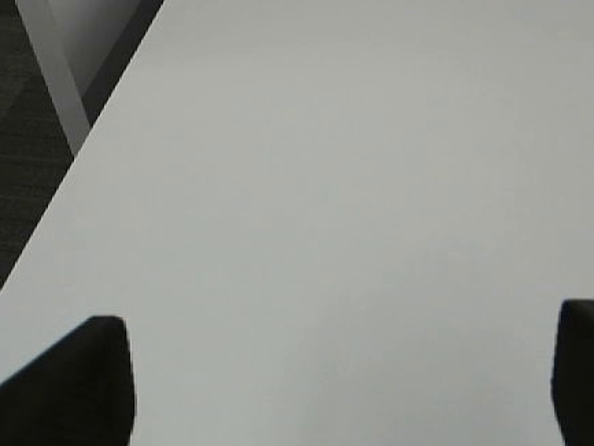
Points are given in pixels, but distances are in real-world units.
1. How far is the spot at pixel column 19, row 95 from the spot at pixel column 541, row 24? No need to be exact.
139 centimetres
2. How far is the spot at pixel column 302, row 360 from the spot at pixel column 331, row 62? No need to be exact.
27 centimetres
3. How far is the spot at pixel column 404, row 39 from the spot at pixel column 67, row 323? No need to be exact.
35 centimetres
